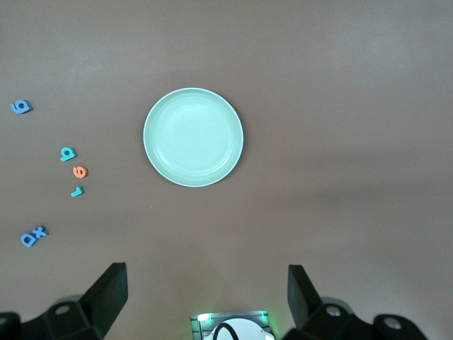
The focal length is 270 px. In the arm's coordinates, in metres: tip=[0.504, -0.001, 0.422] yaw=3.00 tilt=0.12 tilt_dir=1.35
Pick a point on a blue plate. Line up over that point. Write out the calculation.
Blue plate: at (192, 131)
Where the gripper would land: (222, 151)
Offset right in the image ≈ -0.061 m
Offset up in the image ≈ 0.044 m
Image right, in the arm's axes = (cos(yaw), sin(yaw)) = (cos(3.00), sin(3.00)) = (-0.990, 0.141)
Image up, in the arm's axes = (-sin(yaw), cos(yaw)) = (-0.141, -0.990)
Move = offset right × image right + offset up × image up = -0.061 × (-0.990, 0.141) + 0.044 × (-0.141, -0.990) = (0.054, -0.052) m
Target = tip + move = (0.504, -0.001) + (0.054, -0.052) = (0.558, -0.053) m
Length of the move = √(0.054² + (-0.052)²) = 0.075 m
Lined up to begin with (within 0.02 m)? 0.075 ≥ 0.02, so no
